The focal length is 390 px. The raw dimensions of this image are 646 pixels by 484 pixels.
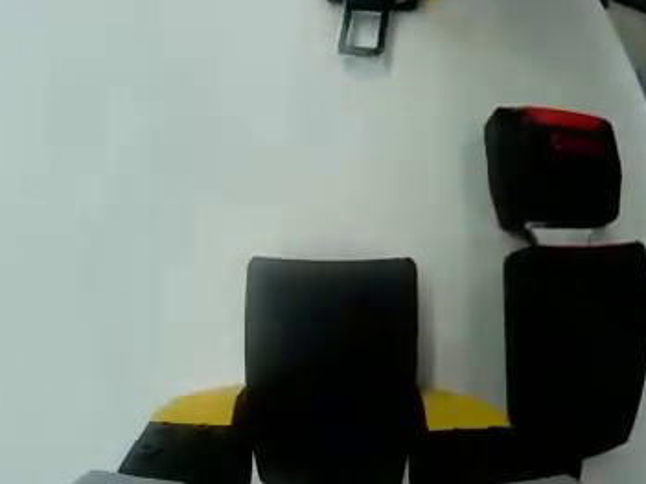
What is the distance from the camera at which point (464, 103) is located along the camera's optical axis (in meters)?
0.153

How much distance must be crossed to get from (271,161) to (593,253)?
4.89 inches

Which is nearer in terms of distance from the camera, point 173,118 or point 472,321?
point 472,321

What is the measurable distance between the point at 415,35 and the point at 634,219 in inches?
5.33

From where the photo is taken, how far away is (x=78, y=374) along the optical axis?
0.135 m

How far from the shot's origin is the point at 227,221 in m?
0.147

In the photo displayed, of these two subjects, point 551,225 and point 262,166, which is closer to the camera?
point 551,225

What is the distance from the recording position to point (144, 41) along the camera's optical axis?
17.6 cm

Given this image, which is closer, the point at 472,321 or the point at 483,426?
the point at 483,426

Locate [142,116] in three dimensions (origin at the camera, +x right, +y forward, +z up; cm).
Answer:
(-8.5, 16.3, 5.7)

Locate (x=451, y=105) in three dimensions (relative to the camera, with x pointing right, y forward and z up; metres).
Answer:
(0.055, 0.153, 0.057)

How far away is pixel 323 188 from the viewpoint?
14.8 centimetres

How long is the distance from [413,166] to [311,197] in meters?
0.041

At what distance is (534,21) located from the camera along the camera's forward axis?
16.4cm

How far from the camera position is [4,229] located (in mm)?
155

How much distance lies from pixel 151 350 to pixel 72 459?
7.1cm

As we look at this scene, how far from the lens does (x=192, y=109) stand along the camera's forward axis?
161 mm

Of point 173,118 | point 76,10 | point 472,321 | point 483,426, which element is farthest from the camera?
point 76,10

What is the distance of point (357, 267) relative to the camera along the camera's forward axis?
0.111 m

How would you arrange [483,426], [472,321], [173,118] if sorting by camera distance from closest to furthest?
[483,426], [472,321], [173,118]

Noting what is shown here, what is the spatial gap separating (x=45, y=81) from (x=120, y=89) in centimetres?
6.8

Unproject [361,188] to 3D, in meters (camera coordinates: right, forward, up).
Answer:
(0.015, 0.147, 0.020)

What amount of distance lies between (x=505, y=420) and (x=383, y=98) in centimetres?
13.0
